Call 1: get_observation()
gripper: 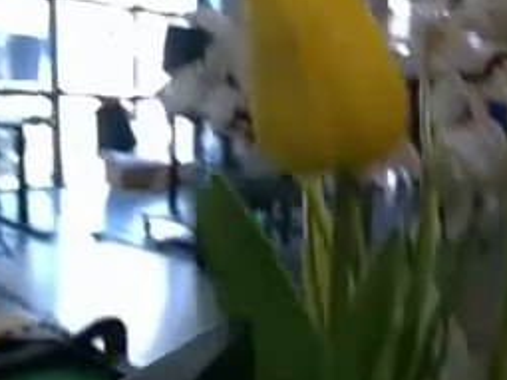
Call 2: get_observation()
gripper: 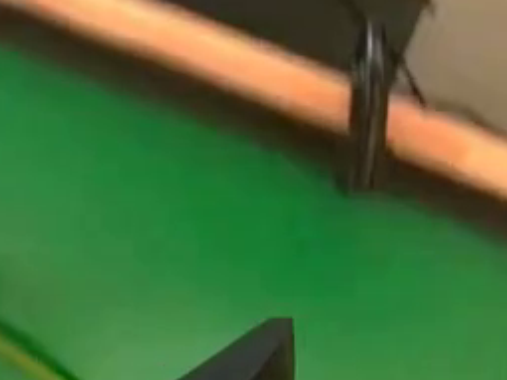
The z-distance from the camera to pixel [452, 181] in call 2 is 1.0 ft.
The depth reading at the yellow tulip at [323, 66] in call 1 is 0.5 ft.
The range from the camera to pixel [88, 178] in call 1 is 17.7 ft.
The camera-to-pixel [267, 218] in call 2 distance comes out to 1.0 ft.
